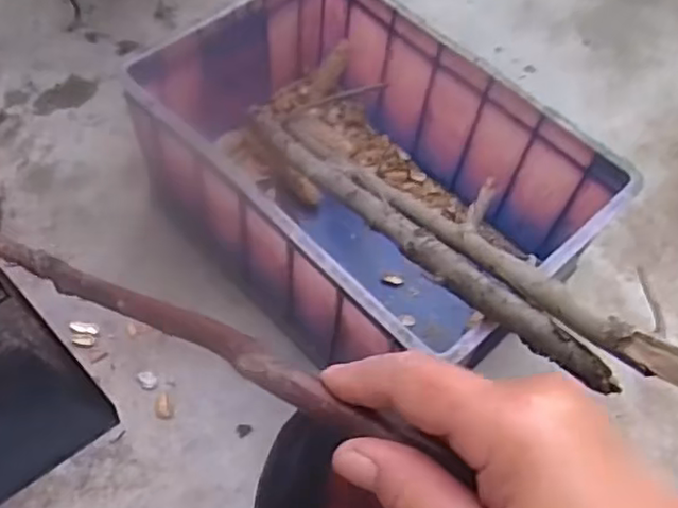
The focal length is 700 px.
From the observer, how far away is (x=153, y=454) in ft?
2.602

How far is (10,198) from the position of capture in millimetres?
975

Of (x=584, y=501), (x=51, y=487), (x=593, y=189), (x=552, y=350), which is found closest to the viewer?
(x=584, y=501)

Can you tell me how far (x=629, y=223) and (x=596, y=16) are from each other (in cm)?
55.1

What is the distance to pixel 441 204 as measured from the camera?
100.5cm

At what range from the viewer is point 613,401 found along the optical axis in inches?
34.28

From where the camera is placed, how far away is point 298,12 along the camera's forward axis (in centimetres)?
97.5

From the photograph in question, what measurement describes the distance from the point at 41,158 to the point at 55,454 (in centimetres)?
58.5

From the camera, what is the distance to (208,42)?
2.882 ft

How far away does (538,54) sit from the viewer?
1.210m

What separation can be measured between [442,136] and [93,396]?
597 millimetres

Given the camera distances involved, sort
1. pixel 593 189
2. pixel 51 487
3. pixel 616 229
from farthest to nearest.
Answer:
pixel 616 229
pixel 593 189
pixel 51 487

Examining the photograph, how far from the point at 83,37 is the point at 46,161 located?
0.933 ft

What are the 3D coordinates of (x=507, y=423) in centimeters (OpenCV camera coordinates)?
(4.8, 4.9, 19.9)

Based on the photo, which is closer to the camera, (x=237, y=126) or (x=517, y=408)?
(x=517, y=408)

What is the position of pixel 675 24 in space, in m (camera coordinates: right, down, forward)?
(0.616, -0.417, 1.336)

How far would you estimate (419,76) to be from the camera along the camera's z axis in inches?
37.70

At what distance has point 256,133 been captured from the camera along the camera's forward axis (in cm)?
98.3

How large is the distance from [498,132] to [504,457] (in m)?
0.754

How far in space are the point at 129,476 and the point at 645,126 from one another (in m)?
0.971

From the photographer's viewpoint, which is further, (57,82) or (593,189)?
(57,82)

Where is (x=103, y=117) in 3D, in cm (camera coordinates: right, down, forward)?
(-34.9, -20.1, 105.3)
